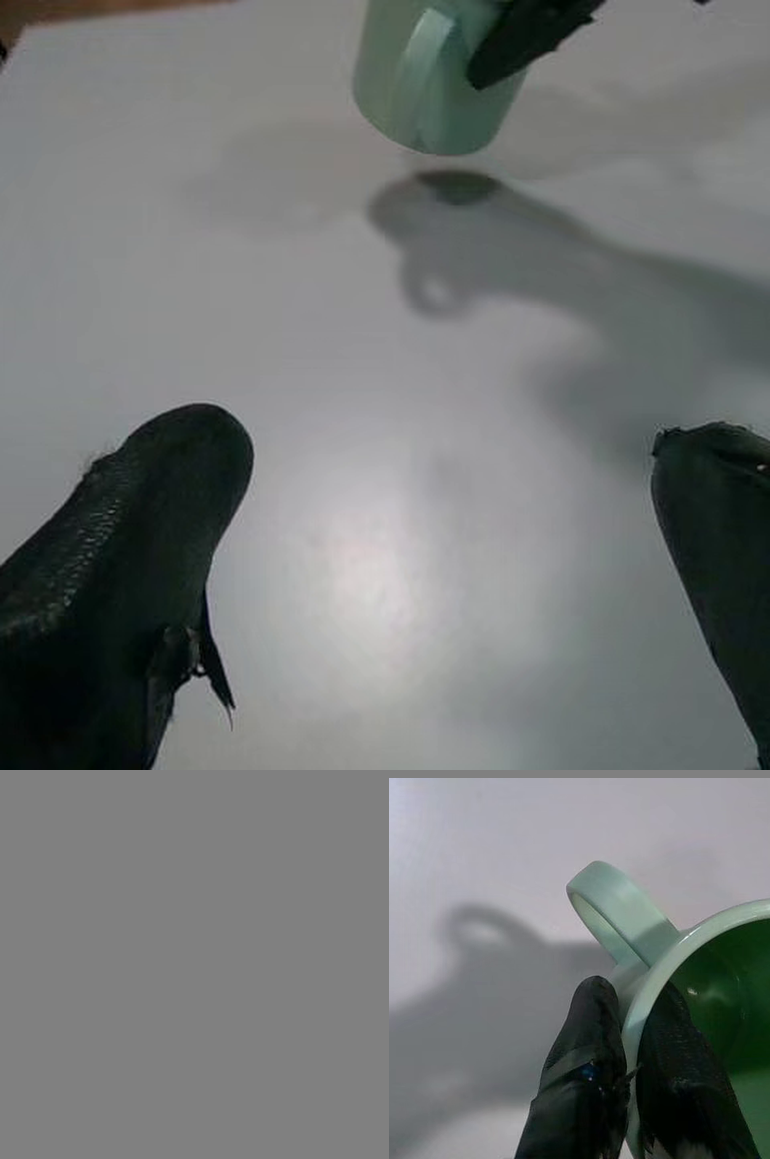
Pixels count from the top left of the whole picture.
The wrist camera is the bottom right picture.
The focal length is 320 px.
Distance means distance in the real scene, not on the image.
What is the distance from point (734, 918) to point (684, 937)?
12 millimetres

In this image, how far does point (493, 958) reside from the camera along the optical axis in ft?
0.639

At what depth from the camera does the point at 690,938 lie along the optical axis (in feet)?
0.237

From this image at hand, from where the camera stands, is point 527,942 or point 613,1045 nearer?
point 613,1045

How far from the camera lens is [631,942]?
3.30 inches

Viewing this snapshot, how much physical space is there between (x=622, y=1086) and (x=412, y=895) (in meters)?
0.168

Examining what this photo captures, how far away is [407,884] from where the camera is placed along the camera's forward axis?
18.2 centimetres

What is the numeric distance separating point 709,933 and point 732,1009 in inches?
3.47

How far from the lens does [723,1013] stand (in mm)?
147

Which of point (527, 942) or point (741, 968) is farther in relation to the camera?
point (527, 942)

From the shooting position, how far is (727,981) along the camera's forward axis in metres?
0.140

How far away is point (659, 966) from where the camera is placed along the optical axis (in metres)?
0.071

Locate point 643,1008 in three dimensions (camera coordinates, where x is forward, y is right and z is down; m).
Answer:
(0.071, 0.014, 0.009)

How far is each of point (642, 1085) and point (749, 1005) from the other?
9.5 cm

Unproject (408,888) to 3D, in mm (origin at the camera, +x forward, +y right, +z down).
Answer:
(182, -94, -44)

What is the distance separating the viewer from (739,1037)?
0.147 meters

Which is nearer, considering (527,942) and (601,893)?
(601,893)
